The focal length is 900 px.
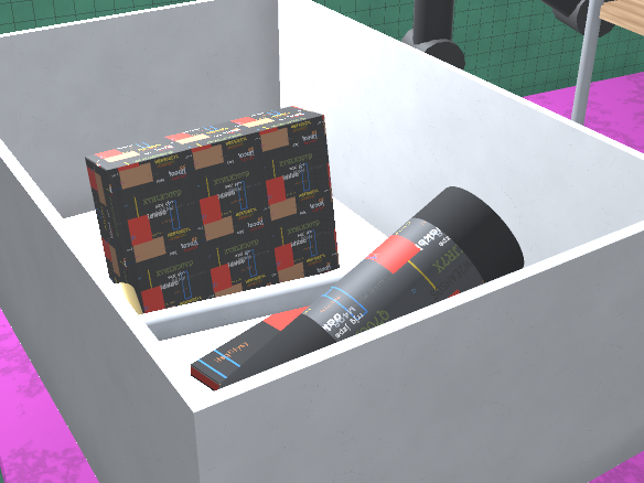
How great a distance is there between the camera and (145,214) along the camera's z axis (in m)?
0.77

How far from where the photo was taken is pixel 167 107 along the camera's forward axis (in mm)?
1016

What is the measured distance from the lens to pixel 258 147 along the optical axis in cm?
81.6

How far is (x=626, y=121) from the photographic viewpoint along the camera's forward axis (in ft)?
4.10

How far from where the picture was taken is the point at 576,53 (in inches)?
52.48

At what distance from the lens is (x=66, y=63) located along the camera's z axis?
928 millimetres

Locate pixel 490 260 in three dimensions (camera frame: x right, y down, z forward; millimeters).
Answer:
(125, 14, 667)

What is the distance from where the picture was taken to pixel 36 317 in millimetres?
708

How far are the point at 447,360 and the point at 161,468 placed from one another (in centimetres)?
17.1

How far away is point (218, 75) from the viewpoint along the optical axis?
1035 millimetres

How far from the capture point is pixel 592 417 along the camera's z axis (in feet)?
2.09

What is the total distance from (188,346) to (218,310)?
3.17 inches

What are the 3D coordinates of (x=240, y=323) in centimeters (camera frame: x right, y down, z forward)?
(-7.6, 7.7, 84.2)

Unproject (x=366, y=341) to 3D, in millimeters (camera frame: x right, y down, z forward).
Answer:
(23, 52, 468)
